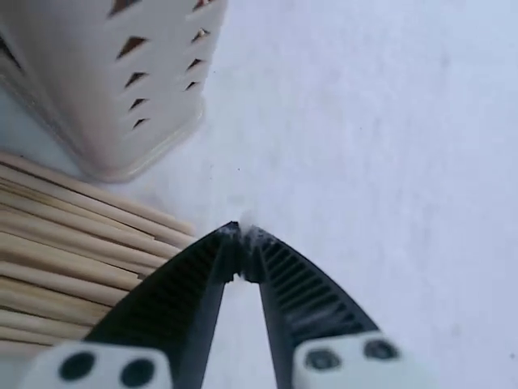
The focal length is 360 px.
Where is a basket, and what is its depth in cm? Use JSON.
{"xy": [121, 81], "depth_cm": 11.5}
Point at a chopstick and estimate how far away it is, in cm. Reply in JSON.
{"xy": [65, 259], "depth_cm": 16.2}
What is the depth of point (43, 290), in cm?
15.8
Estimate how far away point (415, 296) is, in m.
0.199
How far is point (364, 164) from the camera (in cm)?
21.9
